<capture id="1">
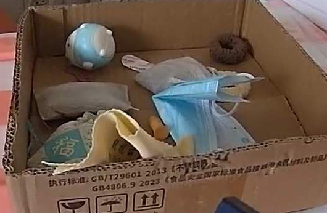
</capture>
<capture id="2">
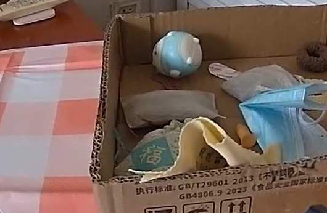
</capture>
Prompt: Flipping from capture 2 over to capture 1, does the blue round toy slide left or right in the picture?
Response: left

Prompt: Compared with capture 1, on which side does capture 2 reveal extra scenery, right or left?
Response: left

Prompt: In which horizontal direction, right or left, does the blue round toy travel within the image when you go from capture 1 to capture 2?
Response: right

